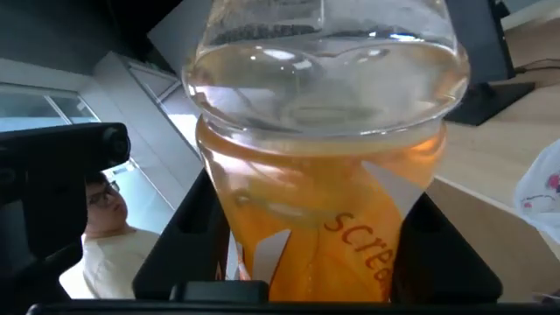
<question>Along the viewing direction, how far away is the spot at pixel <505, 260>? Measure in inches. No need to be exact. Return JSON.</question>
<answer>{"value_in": 46}</answer>
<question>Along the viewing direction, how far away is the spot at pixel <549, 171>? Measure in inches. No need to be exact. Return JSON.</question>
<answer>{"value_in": 15}</answer>
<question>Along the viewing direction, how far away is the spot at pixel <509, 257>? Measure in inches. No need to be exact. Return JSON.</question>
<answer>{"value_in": 46}</answer>
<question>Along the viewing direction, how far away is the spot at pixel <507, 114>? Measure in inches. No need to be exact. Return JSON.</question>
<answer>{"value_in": 29}</answer>
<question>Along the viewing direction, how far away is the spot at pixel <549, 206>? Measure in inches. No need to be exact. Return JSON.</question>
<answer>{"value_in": 15}</answer>
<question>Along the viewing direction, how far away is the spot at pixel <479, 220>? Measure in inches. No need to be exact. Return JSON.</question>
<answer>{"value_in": 45}</answer>
